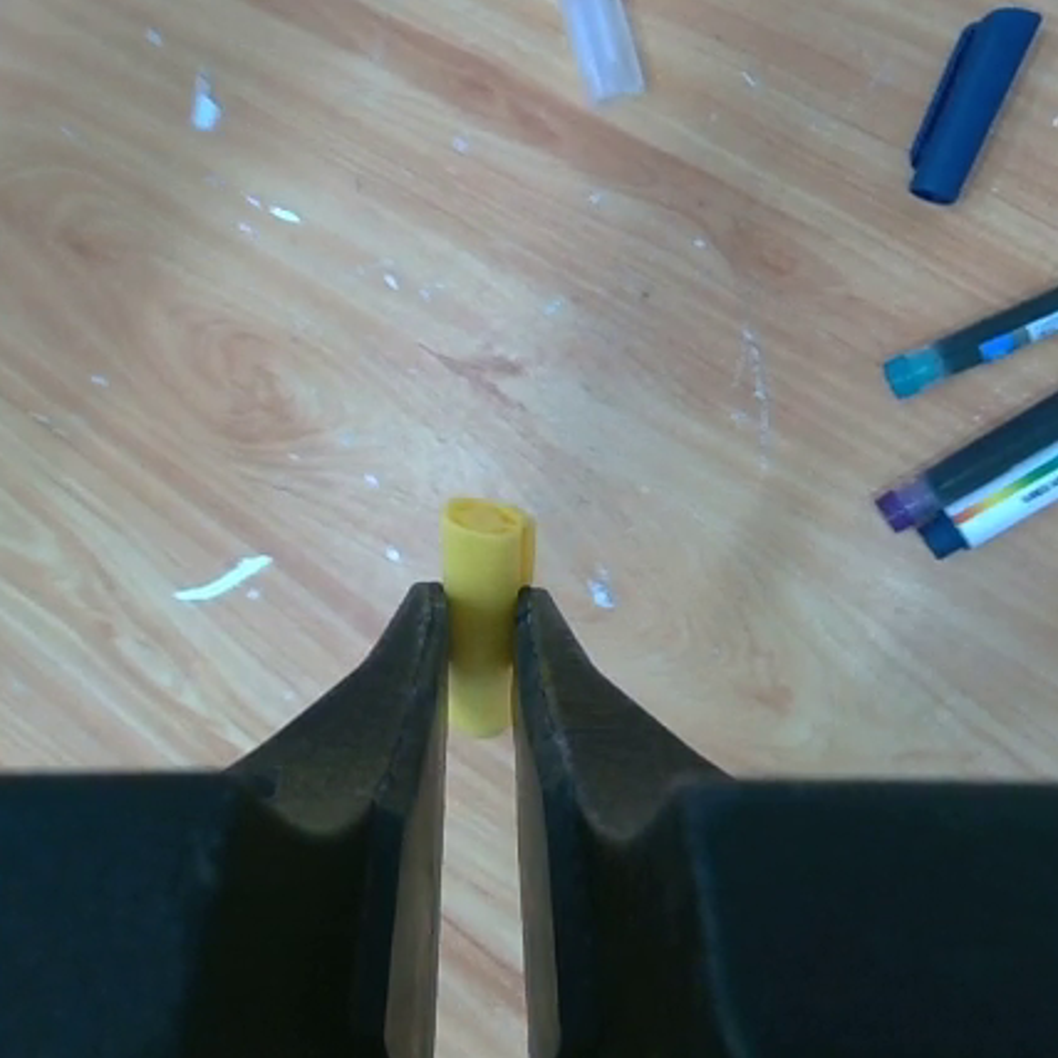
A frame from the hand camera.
A grasp on the blue cap at [989, 48] requires a jaw opening of about 0.014 meters.
A ruler laid along the blue cap at [989, 48] would read about 0.043 meters.
In camera coordinates, the yellow-capped pen has a depth of 0.135 meters.
A straight line from the yellow-capped pen at [489, 538] to the blue cap at [989, 48] would be 0.165 meters long.
